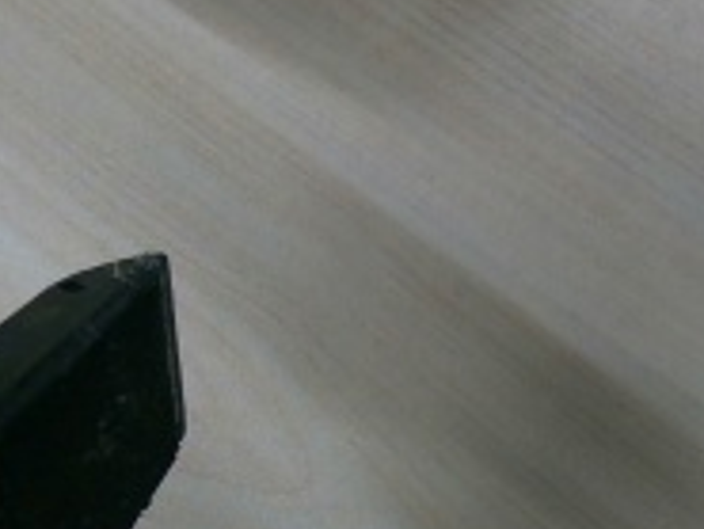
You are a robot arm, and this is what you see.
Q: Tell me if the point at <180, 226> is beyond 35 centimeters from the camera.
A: No
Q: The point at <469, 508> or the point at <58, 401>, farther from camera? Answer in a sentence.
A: The more distant is the point at <469, 508>.
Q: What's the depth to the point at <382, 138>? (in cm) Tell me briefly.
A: Roughly 15.4 centimeters from the viewpoint.
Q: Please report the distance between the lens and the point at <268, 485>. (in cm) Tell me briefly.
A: Estimated at 15.5 centimeters.
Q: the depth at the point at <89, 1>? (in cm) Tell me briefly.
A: Around 16.4 centimeters.
